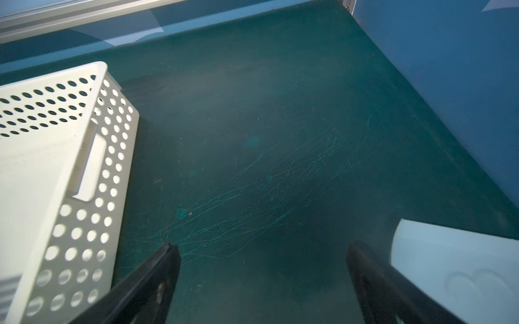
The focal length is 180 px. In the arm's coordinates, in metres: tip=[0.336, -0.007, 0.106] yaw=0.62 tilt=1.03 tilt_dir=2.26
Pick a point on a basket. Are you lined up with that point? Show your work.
Basket: pixel (69, 118)
Going straight down, the gripper lands at: (270, 267)
Error right in the picture ≈ -0.303 m
Error up in the picture ≈ 0.181 m
Picture right, in the arm's axes = (cos(yaw), sin(yaw)) = (cos(0.62), sin(0.62)) = (0.814, 0.581)
Picture up, in the arm's axes = (-sin(yaw), cos(yaw)) = (-0.581, 0.814)
Move = error right × picture right + error up × picture up = -0.303 × (0.814, 0.581) + 0.181 × (-0.581, 0.814) = (-0.352, -0.029) m
Target = tip + move = (0.336, -0.007) + (-0.352, -0.029) = (-0.016, -0.036) m
Distance to move = √((-0.352)² + (-0.029)²) = 0.353 m
Lined up (within 0.02 m)? 0.353 ≥ 0.02, so no
